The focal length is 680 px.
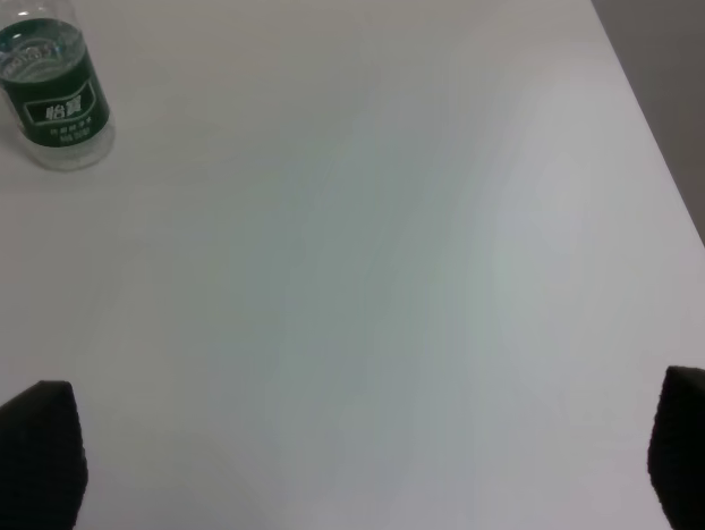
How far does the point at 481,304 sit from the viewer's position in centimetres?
40.1

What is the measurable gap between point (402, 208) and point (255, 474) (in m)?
0.194

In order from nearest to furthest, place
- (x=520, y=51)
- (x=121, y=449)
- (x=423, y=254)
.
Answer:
1. (x=121, y=449)
2. (x=423, y=254)
3. (x=520, y=51)

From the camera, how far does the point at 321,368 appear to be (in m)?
0.374

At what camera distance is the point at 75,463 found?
0.381ft

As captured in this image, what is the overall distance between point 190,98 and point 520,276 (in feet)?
0.890

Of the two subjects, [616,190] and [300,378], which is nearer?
[300,378]

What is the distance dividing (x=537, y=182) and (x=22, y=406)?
40.4 cm

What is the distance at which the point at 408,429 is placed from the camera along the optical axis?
354mm

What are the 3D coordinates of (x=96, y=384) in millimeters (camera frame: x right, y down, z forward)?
(-136, 63, 366)

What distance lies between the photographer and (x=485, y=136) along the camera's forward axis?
0.486 meters

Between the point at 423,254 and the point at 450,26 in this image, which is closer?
the point at 423,254

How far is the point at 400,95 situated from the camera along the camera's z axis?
0.511m

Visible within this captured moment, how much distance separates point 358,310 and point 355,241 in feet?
0.169

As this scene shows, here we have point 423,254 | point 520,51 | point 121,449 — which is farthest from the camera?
point 520,51

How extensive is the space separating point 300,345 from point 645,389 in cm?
18.8

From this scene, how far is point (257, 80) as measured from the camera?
519mm

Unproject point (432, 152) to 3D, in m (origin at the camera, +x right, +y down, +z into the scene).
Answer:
(0.055, -0.078, 0.475)

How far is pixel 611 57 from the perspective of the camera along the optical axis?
0.542 m

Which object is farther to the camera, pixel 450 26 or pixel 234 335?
pixel 450 26

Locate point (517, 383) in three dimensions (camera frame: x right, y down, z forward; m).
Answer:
(0.089, 0.064, 0.371)

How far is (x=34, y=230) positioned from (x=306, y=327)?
0.604ft

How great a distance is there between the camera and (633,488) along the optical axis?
1.108 ft
